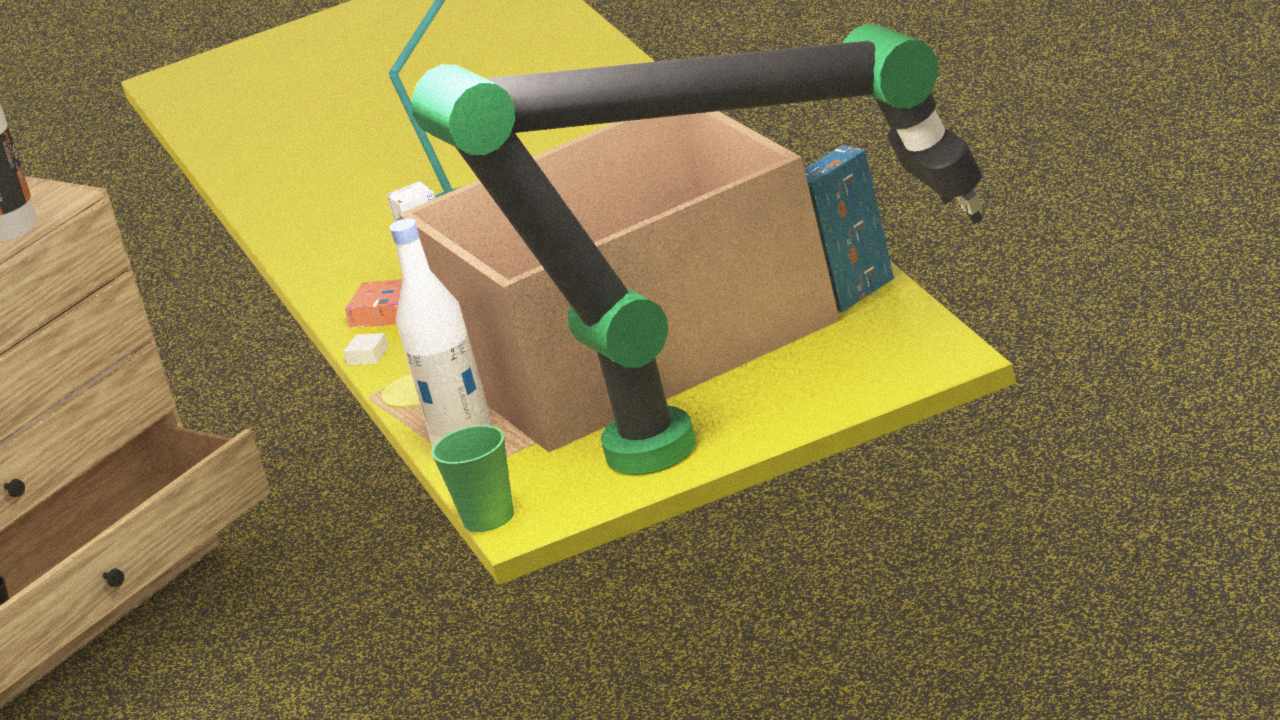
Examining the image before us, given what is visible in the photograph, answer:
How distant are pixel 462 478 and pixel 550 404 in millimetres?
199

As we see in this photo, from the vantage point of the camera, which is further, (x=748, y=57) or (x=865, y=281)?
(x=865, y=281)

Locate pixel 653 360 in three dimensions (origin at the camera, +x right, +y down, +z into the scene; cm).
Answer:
(1.5, 0.1, 458.8)

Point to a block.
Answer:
[366,349]

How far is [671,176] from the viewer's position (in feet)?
16.432

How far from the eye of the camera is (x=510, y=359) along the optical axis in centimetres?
469.9

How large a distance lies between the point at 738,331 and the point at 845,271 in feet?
0.538

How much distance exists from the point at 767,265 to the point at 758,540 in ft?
3.792

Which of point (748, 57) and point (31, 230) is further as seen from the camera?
point (31, 230)

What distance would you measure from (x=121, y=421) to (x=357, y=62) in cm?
64.5

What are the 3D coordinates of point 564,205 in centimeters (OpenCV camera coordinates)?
(-8.4, -17.1, 447.3)

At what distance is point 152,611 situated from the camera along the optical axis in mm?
6095

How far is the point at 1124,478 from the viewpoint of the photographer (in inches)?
227.40

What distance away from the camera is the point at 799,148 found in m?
7.049

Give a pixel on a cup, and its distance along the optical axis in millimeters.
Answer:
(476,476), 4534 millimeters

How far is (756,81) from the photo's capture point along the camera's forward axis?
454.6 cm

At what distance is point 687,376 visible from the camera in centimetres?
476.5

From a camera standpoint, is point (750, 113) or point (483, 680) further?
point (750, 113)

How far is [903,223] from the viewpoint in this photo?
6686 millimetres
